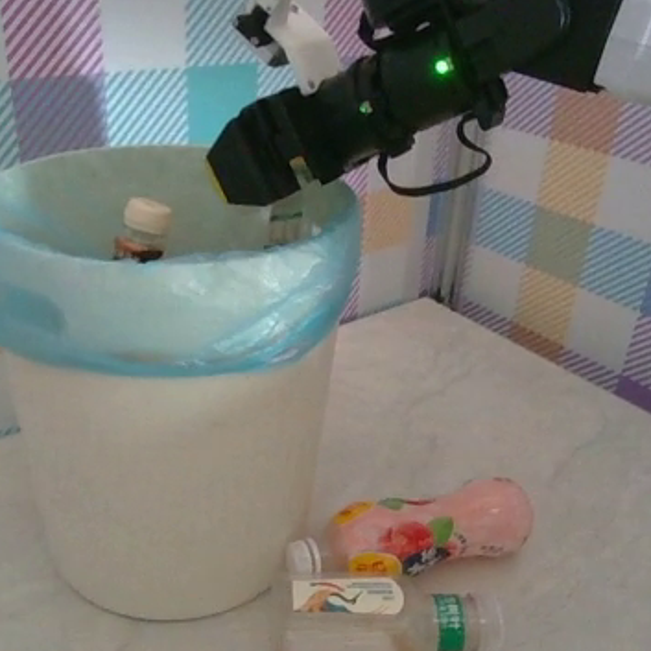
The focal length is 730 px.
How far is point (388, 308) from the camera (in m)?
1.026
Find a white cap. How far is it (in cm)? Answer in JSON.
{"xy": [150, 216], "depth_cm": 50.3}
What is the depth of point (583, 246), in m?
0.927
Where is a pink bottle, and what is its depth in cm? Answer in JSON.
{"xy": [391, 537], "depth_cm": 55.1}
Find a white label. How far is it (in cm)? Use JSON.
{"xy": [312, 594], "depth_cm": 49.6}
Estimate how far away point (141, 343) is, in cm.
39.8
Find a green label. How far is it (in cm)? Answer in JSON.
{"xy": [449, 603], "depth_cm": 50.6}
